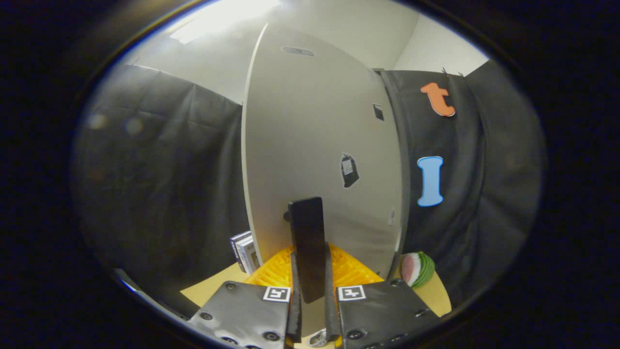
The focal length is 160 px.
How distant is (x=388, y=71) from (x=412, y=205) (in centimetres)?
92.9

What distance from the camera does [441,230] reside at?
66.6 centimetres

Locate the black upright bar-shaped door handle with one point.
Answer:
(306, 237)

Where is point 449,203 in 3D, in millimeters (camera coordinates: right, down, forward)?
(751, 144, 637)

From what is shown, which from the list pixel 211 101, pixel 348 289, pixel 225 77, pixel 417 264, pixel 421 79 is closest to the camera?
pixel 348 289

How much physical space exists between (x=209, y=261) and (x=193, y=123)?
940 millimetres

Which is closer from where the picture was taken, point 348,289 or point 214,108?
point 348,289

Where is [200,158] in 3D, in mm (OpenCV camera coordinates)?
(-655, -146, 739)

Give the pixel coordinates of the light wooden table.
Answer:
(213, 291)

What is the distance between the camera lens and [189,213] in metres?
0.65

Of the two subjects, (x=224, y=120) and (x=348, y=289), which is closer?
(x=348, y=289)

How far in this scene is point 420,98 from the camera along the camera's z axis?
0.62 meters

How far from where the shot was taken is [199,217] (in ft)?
2.29

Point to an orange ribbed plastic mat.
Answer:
[353, 271]

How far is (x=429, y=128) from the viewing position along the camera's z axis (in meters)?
0.64

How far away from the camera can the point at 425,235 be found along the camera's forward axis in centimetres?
71.6

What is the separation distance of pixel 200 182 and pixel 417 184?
119.4cm

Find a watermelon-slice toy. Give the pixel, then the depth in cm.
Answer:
[416, 269], 47.7 cm

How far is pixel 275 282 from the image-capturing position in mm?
77

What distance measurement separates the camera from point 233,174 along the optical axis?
3.140 feet

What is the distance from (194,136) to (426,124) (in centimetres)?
129.1
